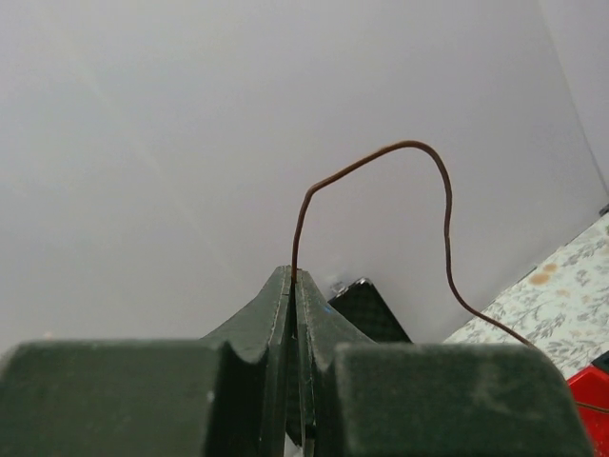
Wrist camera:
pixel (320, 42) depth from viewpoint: 67.7 cm
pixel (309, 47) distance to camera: 67.5 cm
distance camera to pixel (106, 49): 59.9 cm
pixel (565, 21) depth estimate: 73.6 cm
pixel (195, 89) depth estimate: 64.2 cm
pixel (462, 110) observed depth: 76.4 cm
